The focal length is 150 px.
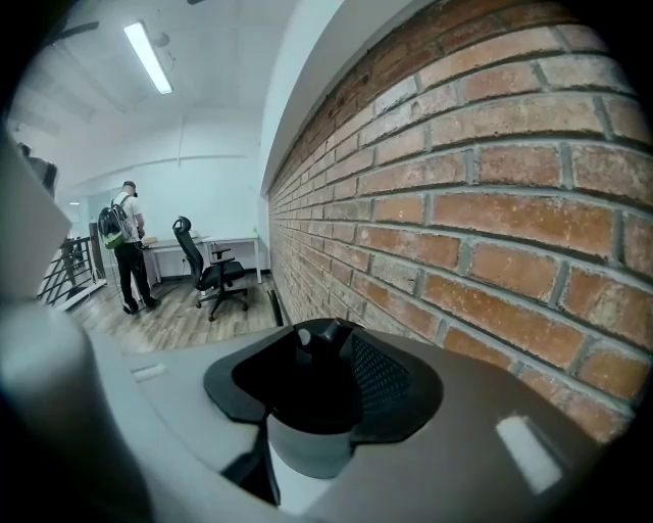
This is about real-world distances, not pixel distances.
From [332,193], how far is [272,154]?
69.3 cm

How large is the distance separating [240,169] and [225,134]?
0.729 m

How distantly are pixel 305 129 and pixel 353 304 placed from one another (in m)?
0.795

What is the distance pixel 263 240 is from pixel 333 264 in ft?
7.656

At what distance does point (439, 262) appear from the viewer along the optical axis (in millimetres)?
188

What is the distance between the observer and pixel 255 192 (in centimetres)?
240.8

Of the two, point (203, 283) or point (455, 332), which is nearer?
point (455, 332)

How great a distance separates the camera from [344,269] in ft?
1.395

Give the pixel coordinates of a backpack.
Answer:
(113, 224)

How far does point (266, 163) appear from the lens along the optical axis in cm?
100.7

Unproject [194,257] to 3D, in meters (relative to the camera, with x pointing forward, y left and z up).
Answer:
(1.271, 1.303, -0.010)

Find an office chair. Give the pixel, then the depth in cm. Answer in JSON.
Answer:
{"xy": [209, 269], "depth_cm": 155.8}

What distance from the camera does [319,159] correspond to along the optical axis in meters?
0.518

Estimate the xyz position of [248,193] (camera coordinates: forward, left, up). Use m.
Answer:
(2.364, 1.300, 1.081)

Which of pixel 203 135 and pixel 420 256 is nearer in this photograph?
pixel 420 256

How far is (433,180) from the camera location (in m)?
0.180

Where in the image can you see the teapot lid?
(305, 384)

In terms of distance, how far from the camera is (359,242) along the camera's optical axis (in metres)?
0.354

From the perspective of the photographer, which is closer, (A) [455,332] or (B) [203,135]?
(A) [455,332]

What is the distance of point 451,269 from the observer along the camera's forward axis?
0.171m
